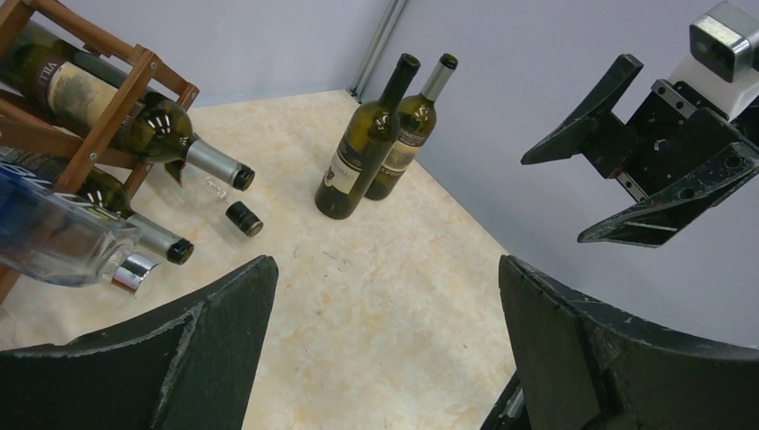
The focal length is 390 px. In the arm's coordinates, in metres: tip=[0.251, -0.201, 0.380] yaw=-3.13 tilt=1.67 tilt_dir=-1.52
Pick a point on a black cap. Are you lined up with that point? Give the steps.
Black cap: pixel (241, 215)
Spot straight below the gripper: below the image
Gap right in the image ≈ -0.085 m
Gap up in the image ≈ 0.292 m
Image right, in the arm's axes = (cos(yaw), sin(yaw)) = (cos(-3.13), sin(-3.13)) = (-1.000, -0.012)
Image up, in the arm's axes = (-sin(yaw), cos(yaw)) = (0.012, -1.000)
Move = gap right × image right + gap up × image up = -0.085 × (-1.000, -0.012) + 0.292 × (0.012, -1.000) = (0.089, -0.291) m
Target = tip + move = (0.251, -0.201) + (0.089, -0.291) = (0.340, -0.492) m
Length of the move = √(0.089² + (-0.291)²) = 0.304 m
Lined up (within 0.02 m)? 0.304 ≥ 0.02, so no
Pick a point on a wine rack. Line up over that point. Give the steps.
Wine rack: pixel (29, 127)
Spot straight below the gripper: below the image
Gap right in the image ≈ -0.238 m
Gap up in the image ≈ 0.166 m
Image right, in the arm's axes = (cos(yaw), sin(yaw)) = (cos(-3.13), sin(-3.13)) = (-1.000, -0.012)
Image up, in the arm's axes = (-sin(yaw), cos(yaw)) = (0.012, -1.000)
Move = gap right × image right + gap up × image up = -0.238 × (-1.000, -0.012) + 0.166 × (0.012, -1.000) = (0.240, -0.163) m
Target = tip + move = (0.251, -0.201) + (0.240, -0.163) = (0.491, -0.364) m
Length of the move = √(0.240² + (-0.163)²) = 0.290 m
Lined up to begin with (within 0.02 m)? 0.290 ≥ 0.02, so no
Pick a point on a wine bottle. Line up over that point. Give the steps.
Wine bottle: pixel (40, 72)
Spot straight below the gripper: below the image
Gap right in the image ≈ -0.300 m
Gap up in the image ≈ 0.279 m
Image right, in the arm's axes = (cos(yaw), sin(yaw)) = (cos(-3.13), sin(-3.13)) = (-1.000, -0.012)
Image up, in the arm's axes = (-sin(yaw), cos(yaw)) = (0.012, -1.000)
Move = gap right × image right + gap up × image up = -0.300 × (-1.000, -0.012) + 0.279 × (0.012, -1.000) = (0.303, -0.275) m
Target = tip + move = (0.251, -0.201) + (0.303, -0.275) = (0.554, -0.476) m
Length of the move = √(0.303² + (-0.275)²) = 0.409 m
Lined up to begin with (within 0.02 m)? 0.409 ≥ 0.02, so no
